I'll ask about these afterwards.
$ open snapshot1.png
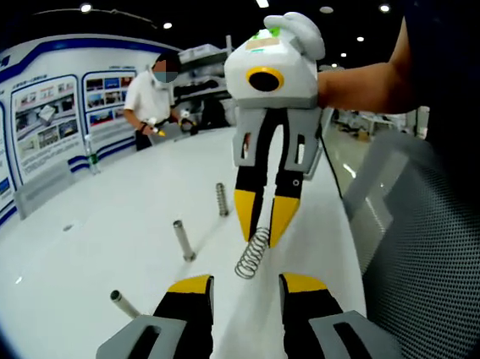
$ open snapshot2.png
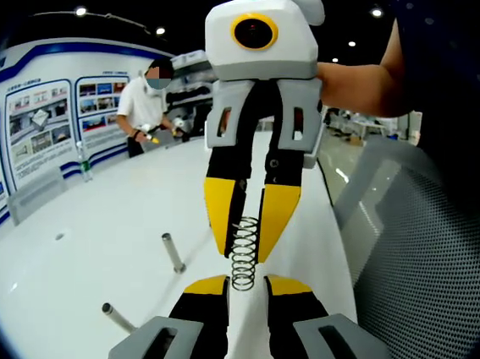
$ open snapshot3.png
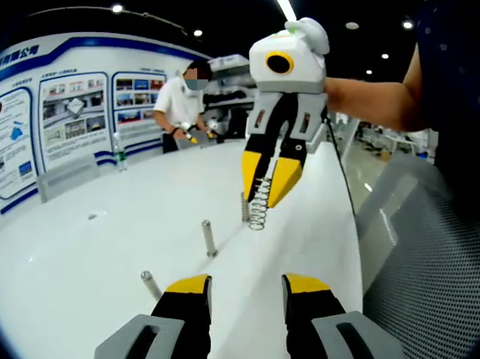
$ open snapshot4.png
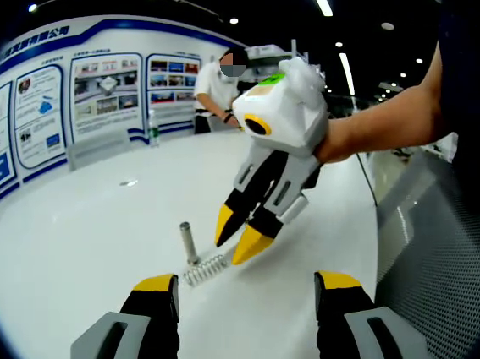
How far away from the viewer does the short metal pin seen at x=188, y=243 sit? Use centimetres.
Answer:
Roughly 18 cm
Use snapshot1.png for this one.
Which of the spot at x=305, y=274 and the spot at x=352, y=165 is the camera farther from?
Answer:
The spot at x=352, y=165
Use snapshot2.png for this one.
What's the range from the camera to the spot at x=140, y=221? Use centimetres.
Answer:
Roughly 32 cm
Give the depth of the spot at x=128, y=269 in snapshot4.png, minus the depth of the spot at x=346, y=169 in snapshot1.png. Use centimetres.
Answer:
-196 cm
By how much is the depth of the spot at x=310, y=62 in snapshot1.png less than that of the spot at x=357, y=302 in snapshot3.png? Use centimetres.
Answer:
2 cm
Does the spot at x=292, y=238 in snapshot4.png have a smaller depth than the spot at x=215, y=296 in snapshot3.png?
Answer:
No
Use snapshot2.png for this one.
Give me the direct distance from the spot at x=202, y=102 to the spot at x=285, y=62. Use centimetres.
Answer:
Roughly 255 cm
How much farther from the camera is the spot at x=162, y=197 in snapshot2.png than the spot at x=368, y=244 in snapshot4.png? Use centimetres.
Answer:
22 cm
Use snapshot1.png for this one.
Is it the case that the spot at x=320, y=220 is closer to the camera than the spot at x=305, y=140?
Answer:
No
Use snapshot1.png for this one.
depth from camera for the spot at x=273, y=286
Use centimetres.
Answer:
Roughly 16 cm
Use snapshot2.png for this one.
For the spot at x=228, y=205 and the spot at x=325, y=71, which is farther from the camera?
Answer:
The spot at x=325, y=71
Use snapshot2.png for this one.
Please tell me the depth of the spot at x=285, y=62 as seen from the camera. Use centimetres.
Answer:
Roughly 10 cm
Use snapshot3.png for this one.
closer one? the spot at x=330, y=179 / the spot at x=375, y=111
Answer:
The spot at x=375, y=111
